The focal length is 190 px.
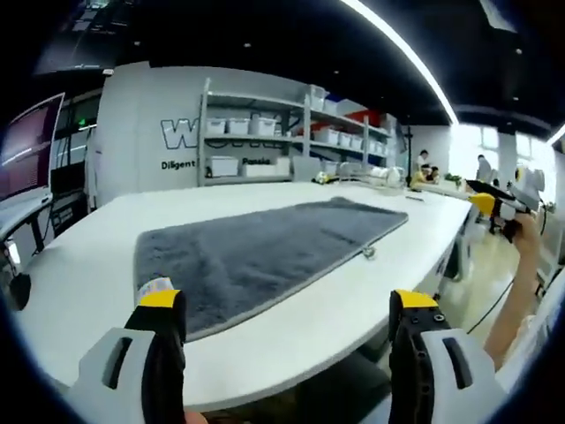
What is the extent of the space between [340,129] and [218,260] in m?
4.129

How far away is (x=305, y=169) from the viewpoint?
2.499 m

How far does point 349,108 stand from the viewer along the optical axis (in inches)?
153.75

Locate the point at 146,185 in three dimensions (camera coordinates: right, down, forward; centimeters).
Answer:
(-205.3, -38.8, 218.9)

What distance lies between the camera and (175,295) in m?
0.091

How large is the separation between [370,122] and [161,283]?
17.516 feet

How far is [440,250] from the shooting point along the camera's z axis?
0.295 m

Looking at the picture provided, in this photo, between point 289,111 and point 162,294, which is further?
point 289,111

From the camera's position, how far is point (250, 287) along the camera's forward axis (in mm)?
209

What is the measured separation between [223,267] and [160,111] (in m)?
2.933

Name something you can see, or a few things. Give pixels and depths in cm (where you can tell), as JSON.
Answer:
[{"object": "white table", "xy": [79, 283]}, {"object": "grey towel", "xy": [265, 247], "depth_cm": 31.6}, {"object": "small tag", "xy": [369, 253], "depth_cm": 29.4}]

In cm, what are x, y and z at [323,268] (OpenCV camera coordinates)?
(5.3, 8.2, 25.5)

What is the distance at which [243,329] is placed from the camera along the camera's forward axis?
0.150 metres

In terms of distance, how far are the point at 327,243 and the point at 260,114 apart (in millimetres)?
3077

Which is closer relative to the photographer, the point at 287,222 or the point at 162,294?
the point at 162,294

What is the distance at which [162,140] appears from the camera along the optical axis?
7.094 feet

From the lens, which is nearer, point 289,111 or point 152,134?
point 152,134

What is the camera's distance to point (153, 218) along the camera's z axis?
45.8cm
